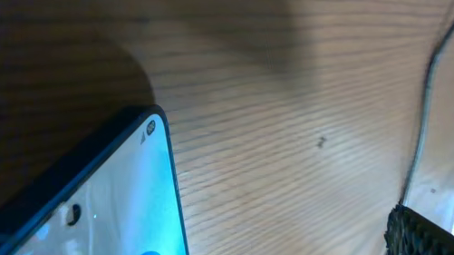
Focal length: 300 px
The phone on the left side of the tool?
yes
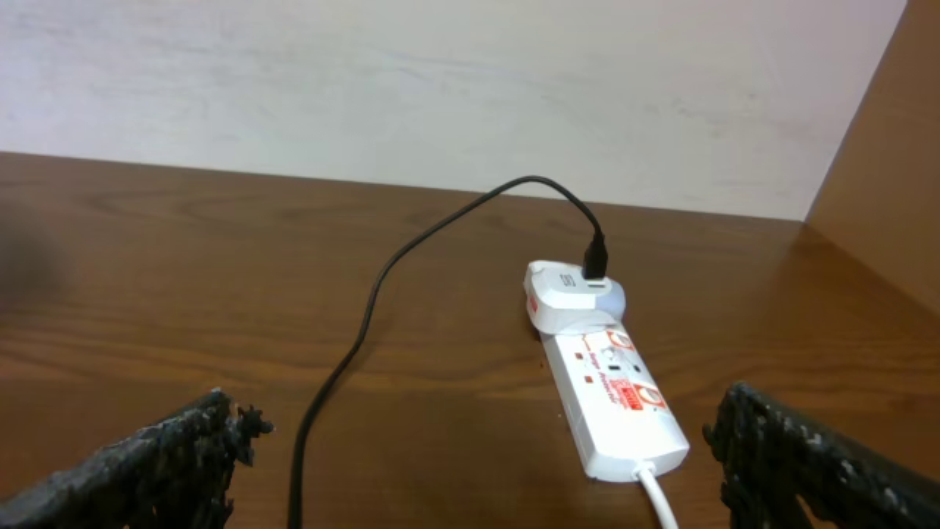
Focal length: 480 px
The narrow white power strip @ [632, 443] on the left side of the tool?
no
